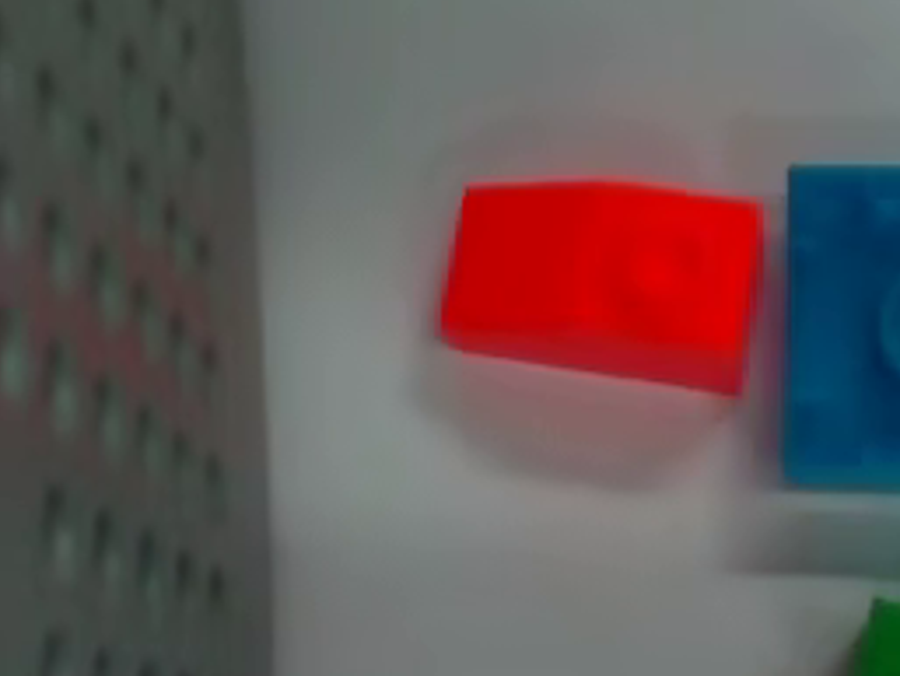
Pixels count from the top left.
The real-world width of the red block seen at 604,278 is close to 2 centimetres.
The real-world length of the red block seen at 604,278 comes to approximately 3 centimetres.
The red block seen at 604,278 appears at a camera distance of 21 centimetres.
